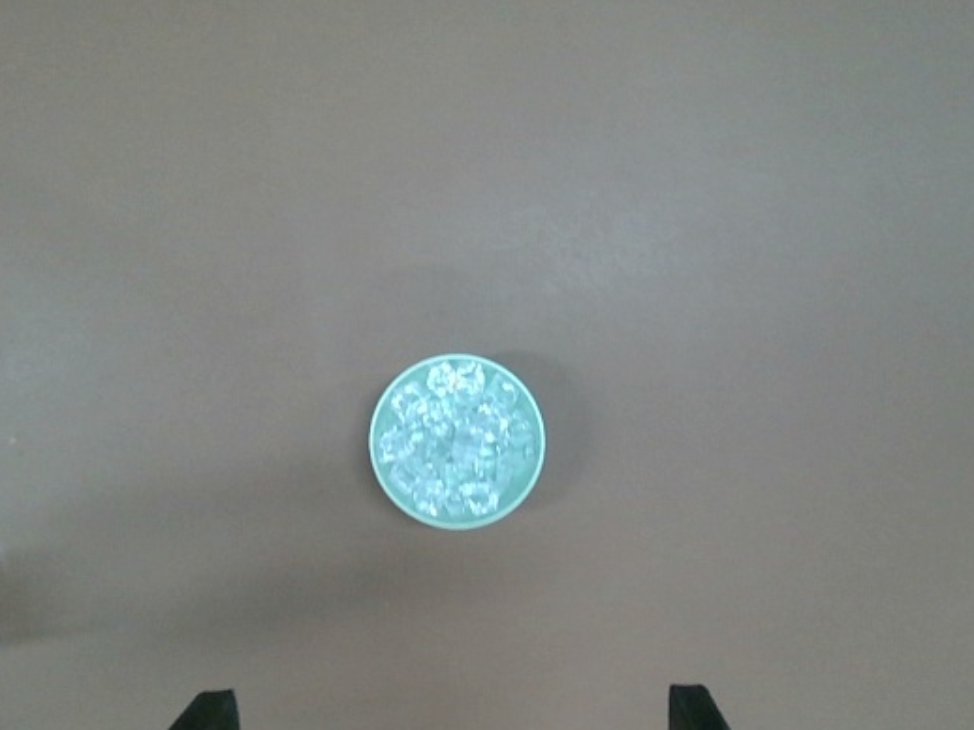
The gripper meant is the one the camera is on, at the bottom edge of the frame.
> Is the gripper going to be short of the ice even after moving 900 millimeters in the direction it points?
no
> Is the dish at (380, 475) less than 170 millimeters from where the fingers end?
no
> does the gripper's pointing line pass within 50 millimeters of the ice
yes
